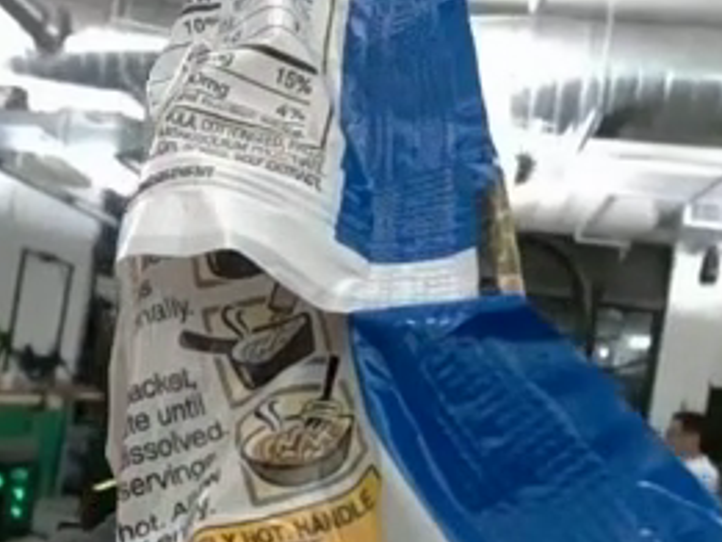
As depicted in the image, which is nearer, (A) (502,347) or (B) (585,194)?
(A) (502,347)

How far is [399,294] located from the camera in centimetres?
7.9

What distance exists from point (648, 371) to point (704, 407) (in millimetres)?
389

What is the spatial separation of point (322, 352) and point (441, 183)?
0.070ft

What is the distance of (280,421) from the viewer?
7.3cm

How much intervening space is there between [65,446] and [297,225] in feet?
17.997

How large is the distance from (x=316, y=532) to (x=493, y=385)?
0.060 feet

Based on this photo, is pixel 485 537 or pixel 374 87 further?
pixel 374 87

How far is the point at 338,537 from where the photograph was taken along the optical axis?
0.068 metres

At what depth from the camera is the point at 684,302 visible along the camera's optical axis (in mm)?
5871

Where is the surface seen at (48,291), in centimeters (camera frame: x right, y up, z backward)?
(-200.0, -12.4, -553.9)

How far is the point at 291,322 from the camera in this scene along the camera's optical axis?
7.8 centimetres

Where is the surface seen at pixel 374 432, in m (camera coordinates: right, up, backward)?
(0.001, -0.013, -0.072)

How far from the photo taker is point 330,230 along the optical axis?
82mm

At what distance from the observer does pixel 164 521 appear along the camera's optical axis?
71mm

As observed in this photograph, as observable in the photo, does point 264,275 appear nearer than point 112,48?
Yes

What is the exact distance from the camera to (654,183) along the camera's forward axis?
5.786m

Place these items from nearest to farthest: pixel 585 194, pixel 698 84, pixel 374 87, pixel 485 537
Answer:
1. pixel 485 537
2. pixel 374 87
3. pixel 698 84
4. pixel 585 194

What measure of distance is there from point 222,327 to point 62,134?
19.495 ft

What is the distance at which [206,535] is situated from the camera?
2.73 inches

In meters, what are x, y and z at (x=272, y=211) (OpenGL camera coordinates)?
(-0.008, 0.005, -0.081)

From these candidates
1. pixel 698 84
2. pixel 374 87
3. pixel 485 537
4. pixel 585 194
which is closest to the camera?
pixel 485 537
